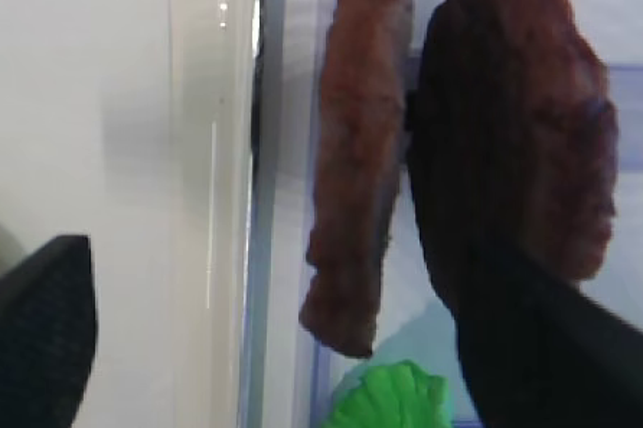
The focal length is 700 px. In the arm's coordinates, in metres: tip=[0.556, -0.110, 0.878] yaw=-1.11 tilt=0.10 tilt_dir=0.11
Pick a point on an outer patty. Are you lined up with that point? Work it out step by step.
Outer patty: pixel (521, 131)
Going straight down, the gripper lands at: (264, 129)
Offset right in the image ≈ 0.045 m
Offset up in the image ≈ 0.023 m
Image right, in the arm's axes = (cos(yaw), sin(yaw)) = (cos(-1.11), sin(-1.11)) = (0.445, -0.896)
Image up, in the arm's axes = (-sin(yaw), cos(yaw)) = (0.896, 0.445)
Move = offset right * image right + offset up * image up = 0.045 * (0.445, -0.896) + 0.023 * (0.896, 0.445) = (0.041, -0.030) m
Goal = tip + move = (0.556, -0.110) + (0.041, -0.030) = (0.597, -0.140) m
Length of the move = sqrt(0.041^2 + (-0.030)^2) = 0.051 m
Lined up (within 0.02 m)? 0.051 >= 0.02, so no
